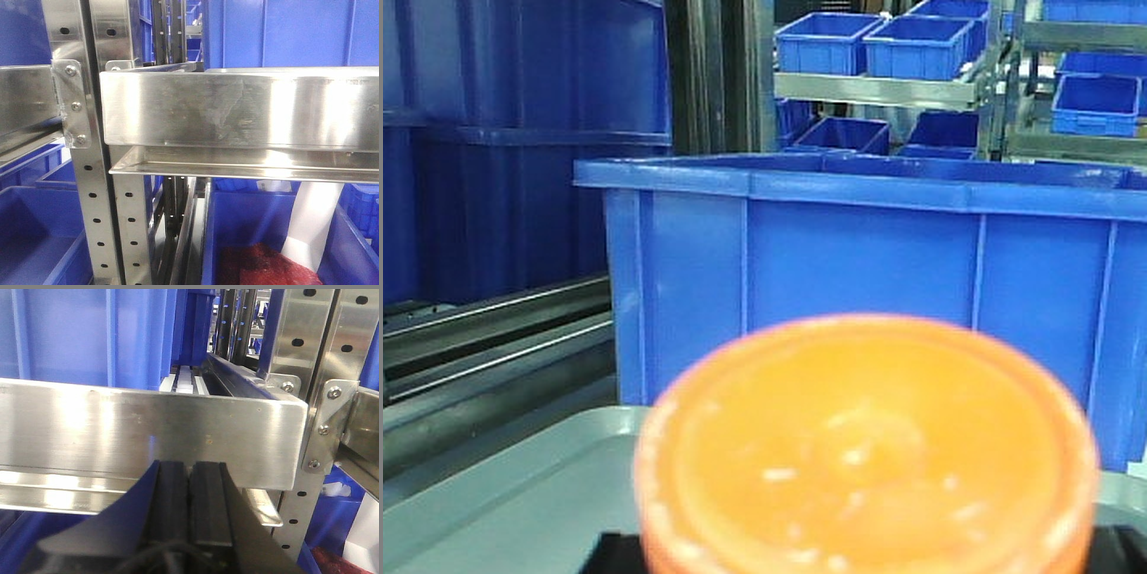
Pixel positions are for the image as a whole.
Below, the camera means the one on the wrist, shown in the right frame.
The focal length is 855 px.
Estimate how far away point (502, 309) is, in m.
0.781
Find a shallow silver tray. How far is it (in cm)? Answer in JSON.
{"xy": [495, 521], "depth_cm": 42.0}
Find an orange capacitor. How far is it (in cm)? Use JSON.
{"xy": [865, 539], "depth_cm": 7.6}
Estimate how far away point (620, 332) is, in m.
0.549
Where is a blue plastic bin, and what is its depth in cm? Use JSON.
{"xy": [891, 260], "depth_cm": 49.3}
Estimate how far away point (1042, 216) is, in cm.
46.1
